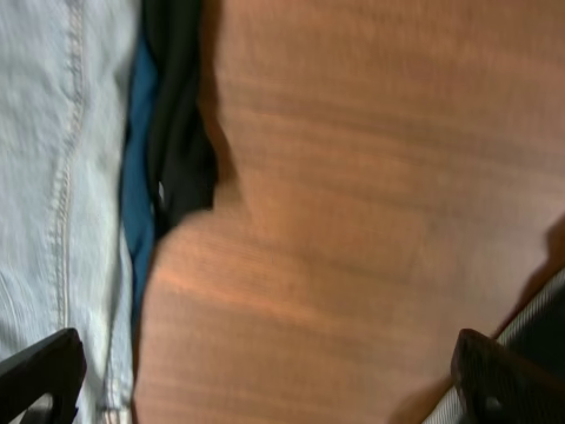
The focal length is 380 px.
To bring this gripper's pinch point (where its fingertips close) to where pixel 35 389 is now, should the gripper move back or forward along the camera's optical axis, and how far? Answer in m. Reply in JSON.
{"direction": "back", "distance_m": 0.020}

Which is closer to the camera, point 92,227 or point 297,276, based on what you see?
point 92,227

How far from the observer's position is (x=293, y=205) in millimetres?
258

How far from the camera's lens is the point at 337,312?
0.28 meters

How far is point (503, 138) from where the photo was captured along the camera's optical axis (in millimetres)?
252

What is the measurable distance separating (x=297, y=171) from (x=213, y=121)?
0.06 m

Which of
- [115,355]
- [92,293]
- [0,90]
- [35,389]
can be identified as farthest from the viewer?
[115,355]

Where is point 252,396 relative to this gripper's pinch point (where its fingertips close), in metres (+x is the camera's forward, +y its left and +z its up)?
(0.195, 0.019, -0.107)

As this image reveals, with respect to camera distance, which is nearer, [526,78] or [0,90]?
[0,90]

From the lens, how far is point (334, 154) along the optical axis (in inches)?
9.88

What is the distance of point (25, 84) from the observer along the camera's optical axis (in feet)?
0.70

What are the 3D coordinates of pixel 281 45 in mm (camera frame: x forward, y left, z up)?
(235, 1, 103)

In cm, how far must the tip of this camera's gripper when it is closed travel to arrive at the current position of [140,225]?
16.1

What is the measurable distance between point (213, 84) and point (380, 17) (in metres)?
0.11

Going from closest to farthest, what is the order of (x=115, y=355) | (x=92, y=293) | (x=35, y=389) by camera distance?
(x=35, y=389)
(x=92, y=293)
(x=115, y=355)

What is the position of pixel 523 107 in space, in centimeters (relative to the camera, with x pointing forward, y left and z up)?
(24.8, -15.4, 6.7)

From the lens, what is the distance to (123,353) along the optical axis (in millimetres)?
267

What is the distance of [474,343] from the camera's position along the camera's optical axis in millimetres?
87

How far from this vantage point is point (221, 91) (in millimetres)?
240

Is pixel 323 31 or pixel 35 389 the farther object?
pixel 323 31

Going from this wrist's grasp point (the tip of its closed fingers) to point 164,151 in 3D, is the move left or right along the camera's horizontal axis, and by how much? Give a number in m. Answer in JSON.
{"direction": "left", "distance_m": 0.064}

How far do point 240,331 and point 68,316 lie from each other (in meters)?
0.12

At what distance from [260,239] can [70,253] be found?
121mm

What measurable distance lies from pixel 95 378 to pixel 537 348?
32.2 centimetres

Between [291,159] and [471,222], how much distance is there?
0.429 ft

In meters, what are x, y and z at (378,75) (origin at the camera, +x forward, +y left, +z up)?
(0.241, -0.060, 0.085)

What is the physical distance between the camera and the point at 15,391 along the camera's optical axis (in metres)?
0.07
